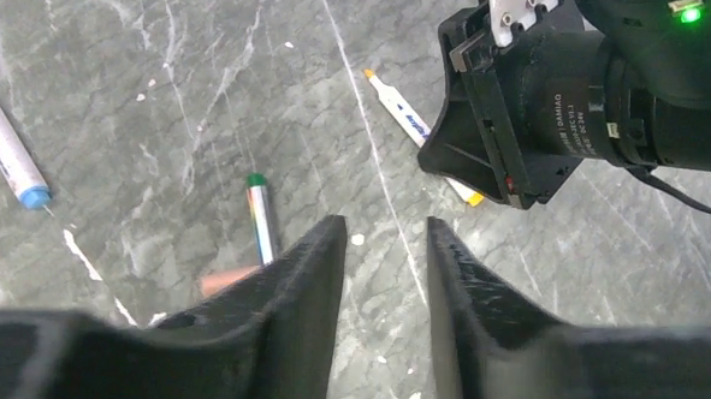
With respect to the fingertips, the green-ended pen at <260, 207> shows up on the left side of the frame.
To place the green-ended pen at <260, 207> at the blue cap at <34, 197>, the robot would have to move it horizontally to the left in the image.
